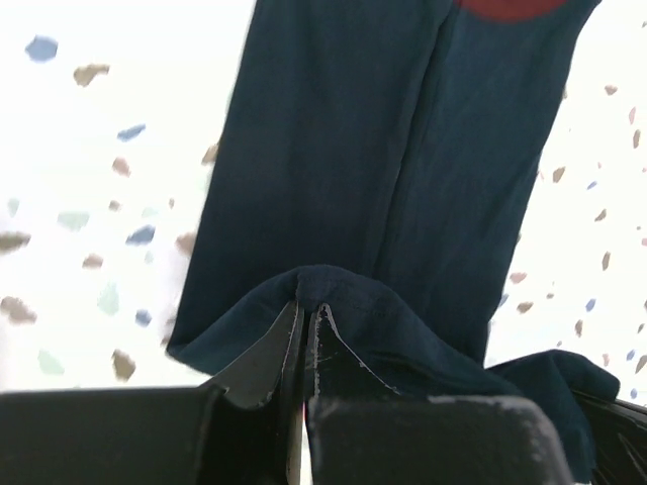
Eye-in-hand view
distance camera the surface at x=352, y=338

180 mm

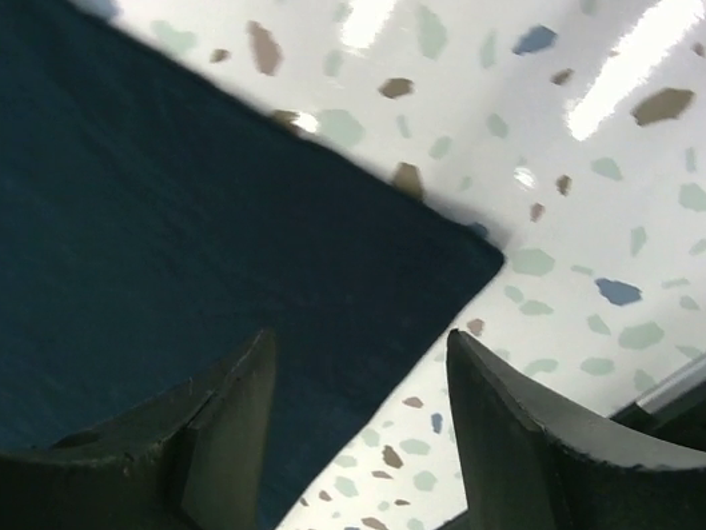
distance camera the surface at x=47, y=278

338 mm

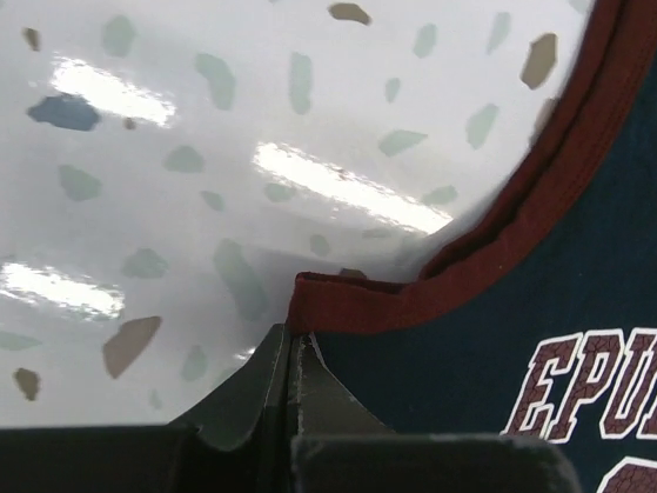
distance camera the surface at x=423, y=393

185 mm

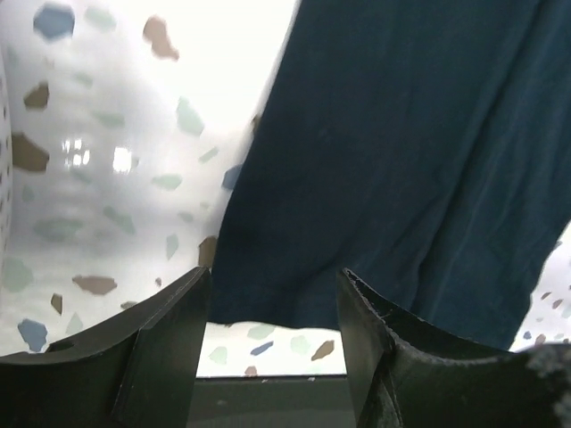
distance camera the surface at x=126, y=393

71 mm

